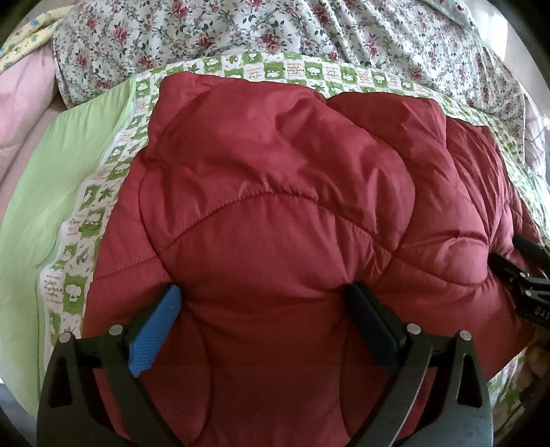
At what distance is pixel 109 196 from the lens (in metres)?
0.218

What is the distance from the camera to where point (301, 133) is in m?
0.122

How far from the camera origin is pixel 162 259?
0.360ft

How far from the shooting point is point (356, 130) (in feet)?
0.417

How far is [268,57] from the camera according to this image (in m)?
0.324

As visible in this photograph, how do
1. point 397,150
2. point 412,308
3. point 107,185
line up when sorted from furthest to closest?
point 107,185, point 397,150, point 412,308

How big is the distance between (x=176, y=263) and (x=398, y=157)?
158 mm

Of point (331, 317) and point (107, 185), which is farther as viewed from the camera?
point (107, 185)

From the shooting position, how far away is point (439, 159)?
0.110 metres

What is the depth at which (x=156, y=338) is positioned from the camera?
0.074 metres

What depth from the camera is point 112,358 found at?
0.047 metres

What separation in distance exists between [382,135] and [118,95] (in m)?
0.523

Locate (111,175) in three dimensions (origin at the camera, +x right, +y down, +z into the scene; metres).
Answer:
(-0.227, -0.072, 0.244)

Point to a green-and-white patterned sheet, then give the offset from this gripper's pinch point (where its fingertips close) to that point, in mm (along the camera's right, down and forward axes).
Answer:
(86,220), offset (-230, -40, 68)

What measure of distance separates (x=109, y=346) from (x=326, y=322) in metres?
0.100

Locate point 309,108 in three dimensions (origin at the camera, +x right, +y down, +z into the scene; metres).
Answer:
(0.030, -0.081, 0.130)

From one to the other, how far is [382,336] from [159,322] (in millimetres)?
96

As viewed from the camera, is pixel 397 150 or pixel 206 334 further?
pixel 397 150

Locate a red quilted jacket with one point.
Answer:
(275,192)
